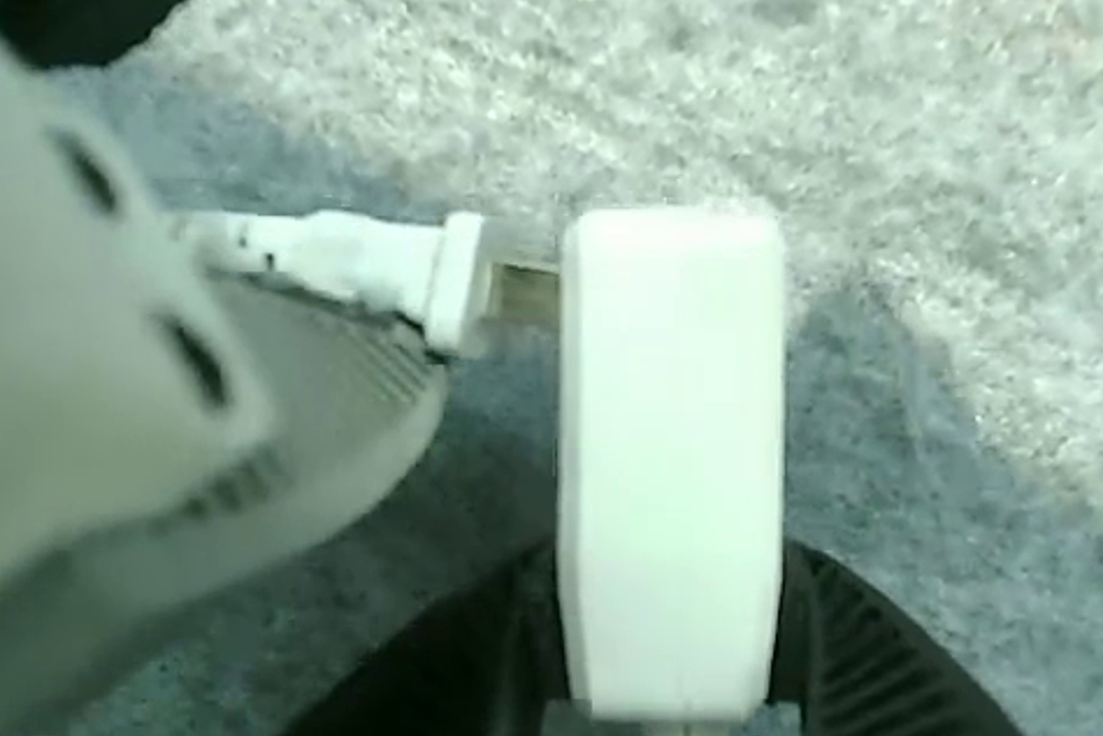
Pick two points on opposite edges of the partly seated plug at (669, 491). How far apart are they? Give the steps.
True size ≈ 2.2 cm
Edge pixels: (561, 490), (781, 493)
Size in the image = sqrt((781 - 561)^2 + (493 - 490)^2) = 220 px
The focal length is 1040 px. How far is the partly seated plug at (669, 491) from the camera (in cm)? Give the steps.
Depth = focal length * true size / size in the image = 1040 * 2.2 / 220 = 10.4 cm
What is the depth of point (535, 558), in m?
0.110
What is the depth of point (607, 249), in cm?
10.6
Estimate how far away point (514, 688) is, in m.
0.092
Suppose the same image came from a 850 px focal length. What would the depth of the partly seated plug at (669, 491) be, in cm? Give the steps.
Depth = focal length * true size / size in the image = 850 * 2.2 / 220 = 8.5 cm
